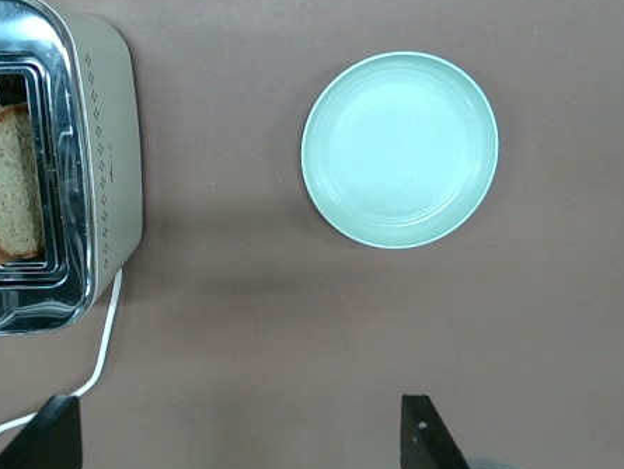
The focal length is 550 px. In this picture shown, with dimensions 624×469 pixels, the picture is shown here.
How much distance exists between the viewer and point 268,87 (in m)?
0.541

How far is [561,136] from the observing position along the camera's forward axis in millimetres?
581

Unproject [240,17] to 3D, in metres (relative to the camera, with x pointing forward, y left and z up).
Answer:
(0.520, 0.071, 0.214)

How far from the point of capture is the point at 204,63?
20.83 inches

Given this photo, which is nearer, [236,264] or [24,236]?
[24,236]

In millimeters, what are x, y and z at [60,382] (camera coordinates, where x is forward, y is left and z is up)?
(613, 287, -169)

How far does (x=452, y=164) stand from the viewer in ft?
1.879

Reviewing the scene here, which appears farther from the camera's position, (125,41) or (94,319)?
(94,319)

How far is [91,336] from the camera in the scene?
599mm

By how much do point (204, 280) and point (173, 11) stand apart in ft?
0.919

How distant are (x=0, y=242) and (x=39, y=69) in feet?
0.391

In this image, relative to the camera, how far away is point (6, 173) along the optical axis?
35.5 cm

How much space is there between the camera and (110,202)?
0.431 m

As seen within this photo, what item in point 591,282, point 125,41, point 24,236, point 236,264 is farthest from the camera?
point 591,282

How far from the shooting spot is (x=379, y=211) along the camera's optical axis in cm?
58.1

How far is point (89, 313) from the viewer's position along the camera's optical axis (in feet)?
1.939

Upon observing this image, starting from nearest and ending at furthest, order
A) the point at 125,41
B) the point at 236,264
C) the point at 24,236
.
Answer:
the point at 24,236, the point at 125,41, the point at 236,264

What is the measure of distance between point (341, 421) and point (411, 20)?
1.490ft

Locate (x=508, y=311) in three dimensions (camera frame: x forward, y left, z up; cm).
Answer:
(63.3, -22.0, -8.5)

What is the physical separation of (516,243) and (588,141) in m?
0.130

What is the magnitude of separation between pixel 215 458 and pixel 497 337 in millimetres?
359

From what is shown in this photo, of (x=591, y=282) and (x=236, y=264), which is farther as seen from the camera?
(x=591, y=282)

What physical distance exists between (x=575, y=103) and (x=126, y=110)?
0.453 metres
